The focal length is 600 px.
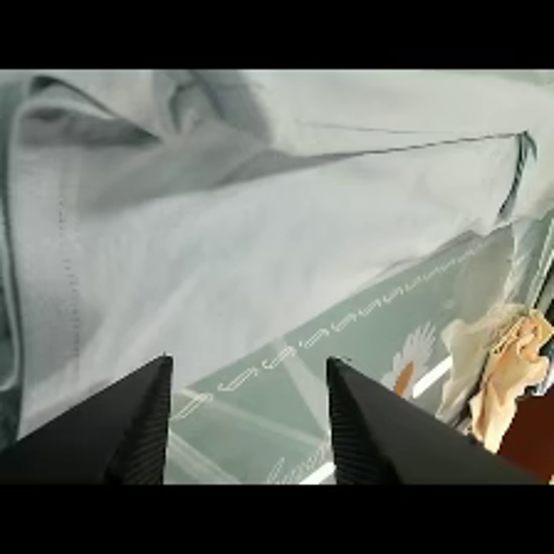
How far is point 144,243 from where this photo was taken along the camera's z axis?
0.22 m

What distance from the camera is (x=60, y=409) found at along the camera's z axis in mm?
221

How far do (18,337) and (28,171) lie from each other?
55 mm

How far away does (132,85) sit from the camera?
189 millimetres

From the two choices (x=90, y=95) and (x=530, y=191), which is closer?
(x=90, y=95)

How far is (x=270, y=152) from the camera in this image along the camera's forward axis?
0.26 meters

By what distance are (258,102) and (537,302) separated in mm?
780

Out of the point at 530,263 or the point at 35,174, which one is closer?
the point at 35,174

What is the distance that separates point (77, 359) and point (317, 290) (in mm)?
162

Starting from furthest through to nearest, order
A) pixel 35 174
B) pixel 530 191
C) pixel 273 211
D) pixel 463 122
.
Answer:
pixel 530 191 → pixel 463 122 → pixel 273 211 → pixel 35 174

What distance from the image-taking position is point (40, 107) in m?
0.17

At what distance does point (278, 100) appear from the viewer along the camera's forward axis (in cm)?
24.7

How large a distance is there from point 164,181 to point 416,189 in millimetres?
227

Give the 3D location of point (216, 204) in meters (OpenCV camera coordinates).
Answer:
(-0.017, -0.034, 0.244)

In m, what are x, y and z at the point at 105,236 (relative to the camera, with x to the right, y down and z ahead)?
(-0.053, -0.017, 0.205)

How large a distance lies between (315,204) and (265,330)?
0.07 m

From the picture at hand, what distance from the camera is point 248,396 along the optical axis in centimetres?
32.8

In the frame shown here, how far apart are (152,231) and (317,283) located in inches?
5.50

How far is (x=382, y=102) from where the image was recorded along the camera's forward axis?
31.4 cm

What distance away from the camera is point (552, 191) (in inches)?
27.30

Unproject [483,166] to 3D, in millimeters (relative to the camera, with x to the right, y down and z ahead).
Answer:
(182, -97, 481)

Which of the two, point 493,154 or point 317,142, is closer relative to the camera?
point 317,142

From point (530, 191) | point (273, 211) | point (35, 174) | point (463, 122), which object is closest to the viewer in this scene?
point (35, 174)
